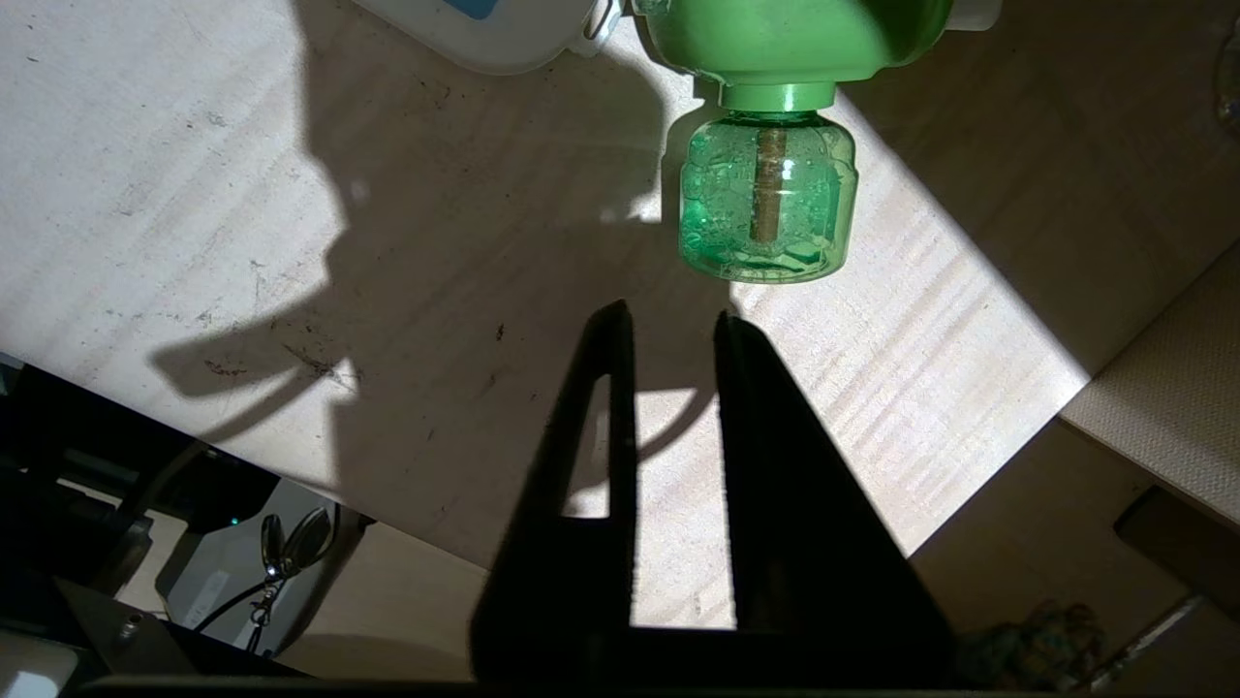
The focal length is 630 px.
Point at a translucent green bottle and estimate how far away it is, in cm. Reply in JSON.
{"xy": [768, 177], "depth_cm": 14.5}
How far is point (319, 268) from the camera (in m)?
0.161
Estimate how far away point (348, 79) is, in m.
0.145
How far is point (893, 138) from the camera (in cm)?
17.7
